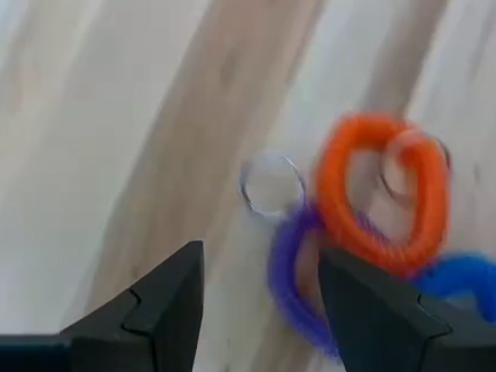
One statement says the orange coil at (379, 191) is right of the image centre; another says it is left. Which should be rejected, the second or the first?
the second
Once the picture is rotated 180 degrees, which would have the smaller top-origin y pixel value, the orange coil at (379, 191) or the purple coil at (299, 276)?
the purple coil
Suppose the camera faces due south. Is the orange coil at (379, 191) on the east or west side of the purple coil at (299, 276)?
west
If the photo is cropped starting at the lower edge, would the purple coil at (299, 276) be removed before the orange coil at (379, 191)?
yes
